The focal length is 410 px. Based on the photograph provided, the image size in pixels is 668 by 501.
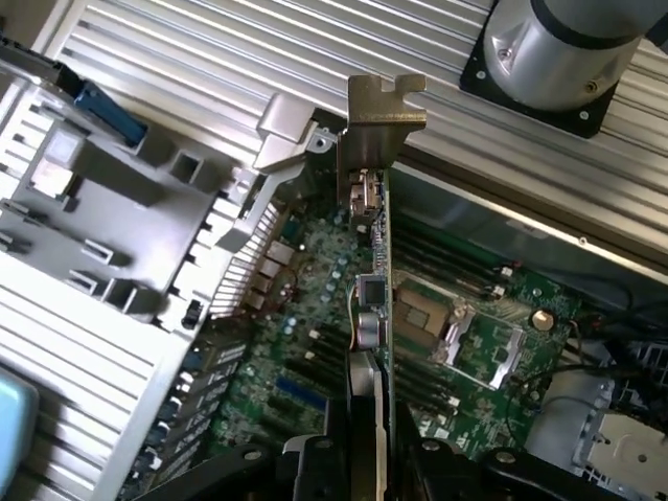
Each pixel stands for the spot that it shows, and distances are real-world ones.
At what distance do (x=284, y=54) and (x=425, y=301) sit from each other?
32.6 cm

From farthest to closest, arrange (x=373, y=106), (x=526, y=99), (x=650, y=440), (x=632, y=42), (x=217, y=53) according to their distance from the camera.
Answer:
1. (x=217, y=53)
2. (x=526, y=99)
3. (x=632, y=42)
4. (x=650, y=440)
5. (x=373, y=106)

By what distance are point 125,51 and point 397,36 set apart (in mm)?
327

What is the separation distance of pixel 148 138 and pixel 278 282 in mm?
207

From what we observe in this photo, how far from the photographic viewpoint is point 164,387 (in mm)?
271

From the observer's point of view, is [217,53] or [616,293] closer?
[616,293]

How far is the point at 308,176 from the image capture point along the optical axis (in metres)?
0.34

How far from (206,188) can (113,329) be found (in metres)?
0.19

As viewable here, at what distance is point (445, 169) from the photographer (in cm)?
27.7

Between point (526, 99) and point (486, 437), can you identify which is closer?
point (486, 437)

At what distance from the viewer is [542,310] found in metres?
0.41

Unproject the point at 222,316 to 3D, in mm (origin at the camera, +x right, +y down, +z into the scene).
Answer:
(-99, 58, 361)

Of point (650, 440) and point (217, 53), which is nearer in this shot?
point (650, 440)

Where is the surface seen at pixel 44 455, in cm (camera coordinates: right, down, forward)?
(-31.1, 22.0, 43.3)

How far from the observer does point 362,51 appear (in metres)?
0.48

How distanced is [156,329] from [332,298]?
0.20 metres

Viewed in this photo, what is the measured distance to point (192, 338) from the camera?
274 mm

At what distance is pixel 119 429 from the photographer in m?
0.43

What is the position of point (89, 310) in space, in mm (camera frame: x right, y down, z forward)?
(-274, 67, 455)

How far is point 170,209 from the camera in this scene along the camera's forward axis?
1.512 ft

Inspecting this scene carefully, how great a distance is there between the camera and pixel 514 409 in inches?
15.57

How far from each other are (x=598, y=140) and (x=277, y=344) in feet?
1.33

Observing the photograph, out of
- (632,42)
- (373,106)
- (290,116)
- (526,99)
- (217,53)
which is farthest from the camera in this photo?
(217,53)
